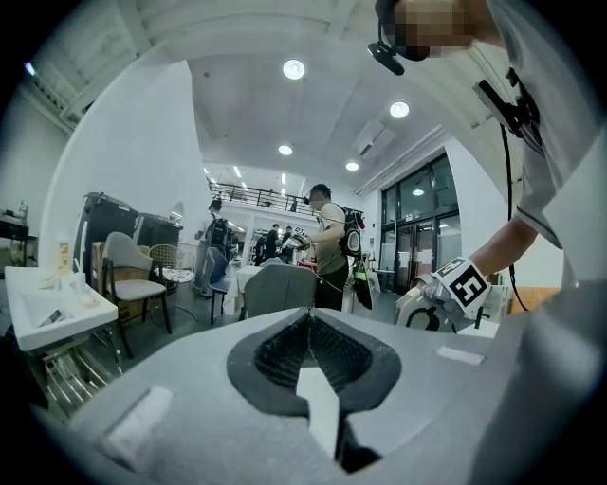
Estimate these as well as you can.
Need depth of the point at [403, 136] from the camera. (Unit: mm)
The point at [403, 136] sits 3884 millimetres from the camera.
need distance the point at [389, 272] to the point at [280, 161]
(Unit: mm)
The distance of the point at [389, 272] from the point at [280, 161] is about 6666 millimetres.
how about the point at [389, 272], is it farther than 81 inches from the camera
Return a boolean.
True
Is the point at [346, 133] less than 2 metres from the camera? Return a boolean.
False
